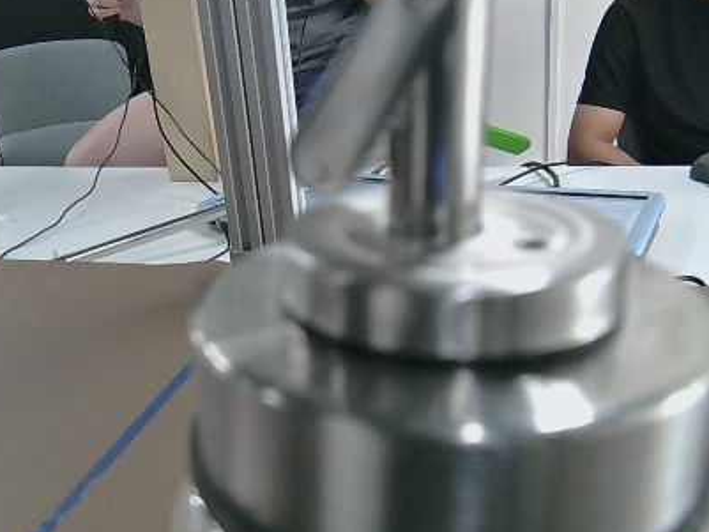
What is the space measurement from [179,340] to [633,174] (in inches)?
33.78

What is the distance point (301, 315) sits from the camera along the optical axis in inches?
9.80

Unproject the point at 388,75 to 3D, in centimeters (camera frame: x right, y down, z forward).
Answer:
(0.9, -4.9, 21.1)

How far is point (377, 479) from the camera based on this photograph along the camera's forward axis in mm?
213

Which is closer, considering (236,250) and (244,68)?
(244,68)

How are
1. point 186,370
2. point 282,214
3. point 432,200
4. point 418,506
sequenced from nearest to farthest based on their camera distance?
point 418,506, point 432,200, point 186,370, point 282,214

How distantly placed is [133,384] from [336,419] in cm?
37.1

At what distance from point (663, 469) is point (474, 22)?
0.574ft

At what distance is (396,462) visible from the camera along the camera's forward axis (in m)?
0.211

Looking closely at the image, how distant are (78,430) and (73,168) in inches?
45.79

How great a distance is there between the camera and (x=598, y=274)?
0.905ft

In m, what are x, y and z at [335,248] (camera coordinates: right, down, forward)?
(-0.006, -0.005, 0.247)

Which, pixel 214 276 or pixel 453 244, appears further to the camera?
pixel 214 276

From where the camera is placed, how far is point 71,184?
1459 mm

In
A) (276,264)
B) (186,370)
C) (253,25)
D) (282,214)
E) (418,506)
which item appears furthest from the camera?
(282,214)

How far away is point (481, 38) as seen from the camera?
21.2 centimetres

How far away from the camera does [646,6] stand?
5.139 ft

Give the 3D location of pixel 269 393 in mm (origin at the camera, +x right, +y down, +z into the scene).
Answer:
(-24, 36, 227)

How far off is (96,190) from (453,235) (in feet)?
4.185

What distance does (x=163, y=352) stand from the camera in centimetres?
59.5

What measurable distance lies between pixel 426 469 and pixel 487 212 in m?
0.093

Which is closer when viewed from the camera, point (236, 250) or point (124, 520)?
point (124, 520)

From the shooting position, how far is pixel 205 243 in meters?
1.062
